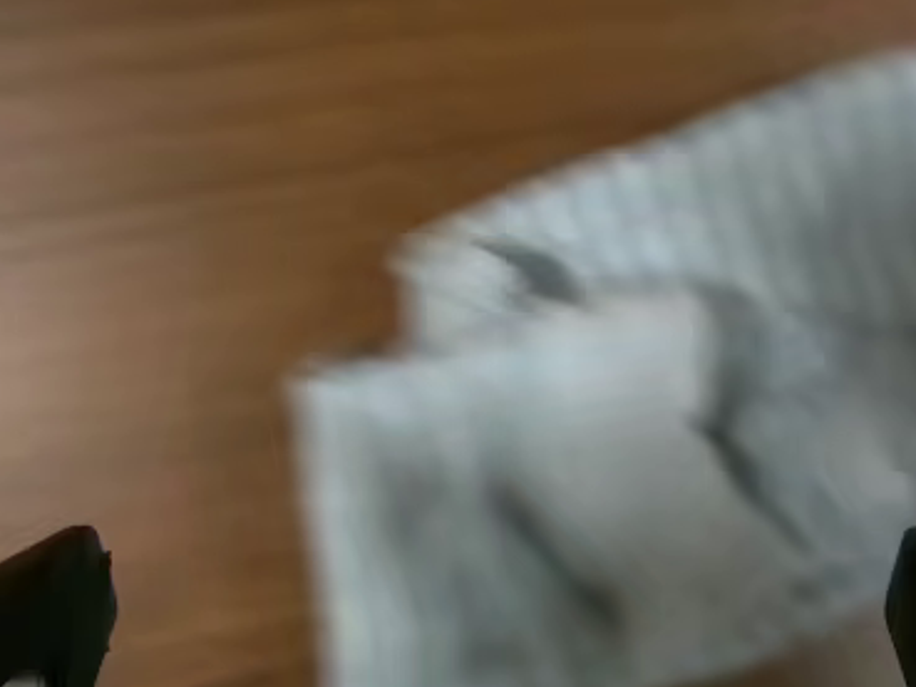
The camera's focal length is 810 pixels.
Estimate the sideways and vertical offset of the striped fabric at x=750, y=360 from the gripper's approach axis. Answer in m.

0.062 m to the right, 0.035 m down

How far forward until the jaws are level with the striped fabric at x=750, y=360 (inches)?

about 4.1 in

